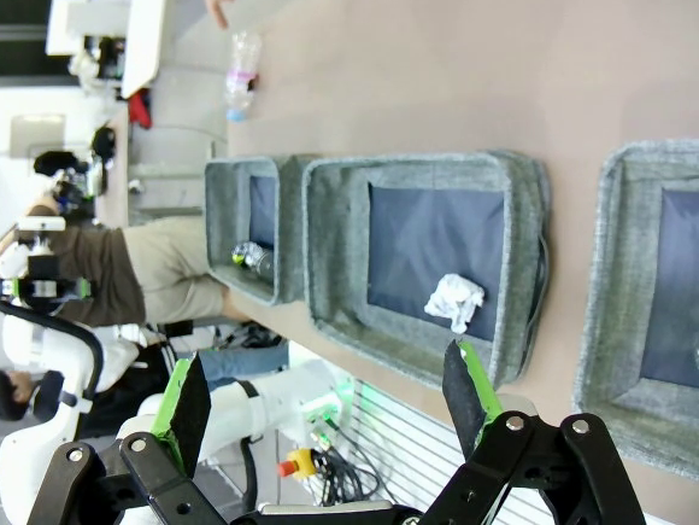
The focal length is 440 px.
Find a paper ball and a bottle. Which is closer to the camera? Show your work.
Paper ball: pixel (454, 298), depth: about 43.3 cm
Bottle: pixel (241, 74), depth: about 78.5 cm
Compare the depths: 43.3 < 78.5
Closer: paper ball
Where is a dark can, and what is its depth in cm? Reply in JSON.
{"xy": [251, 257], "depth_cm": 78.2}
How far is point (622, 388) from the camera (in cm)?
29.9
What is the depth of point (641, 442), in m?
0.235
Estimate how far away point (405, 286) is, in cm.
52.8
